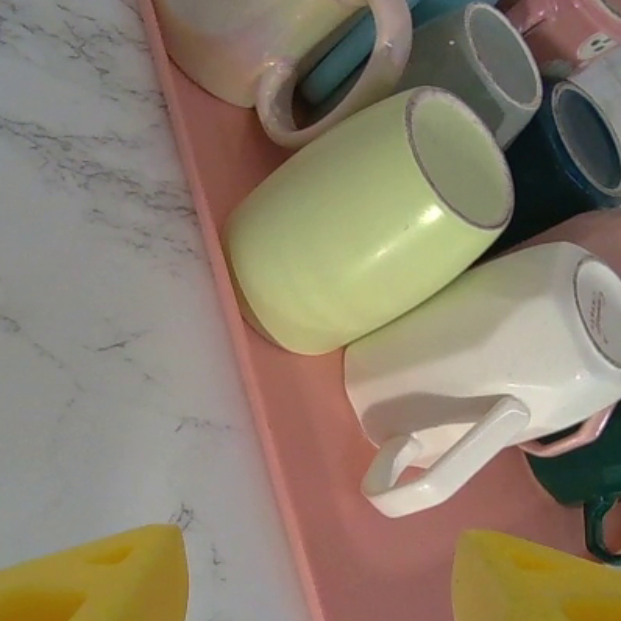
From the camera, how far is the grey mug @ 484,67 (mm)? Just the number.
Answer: 246
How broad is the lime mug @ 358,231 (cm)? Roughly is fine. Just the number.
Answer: 7
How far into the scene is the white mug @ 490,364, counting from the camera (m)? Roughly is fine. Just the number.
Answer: 0.23
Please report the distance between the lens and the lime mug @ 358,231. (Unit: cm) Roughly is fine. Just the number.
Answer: 21
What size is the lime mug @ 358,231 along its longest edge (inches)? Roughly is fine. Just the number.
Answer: 5
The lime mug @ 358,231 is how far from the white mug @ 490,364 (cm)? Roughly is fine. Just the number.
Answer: 7
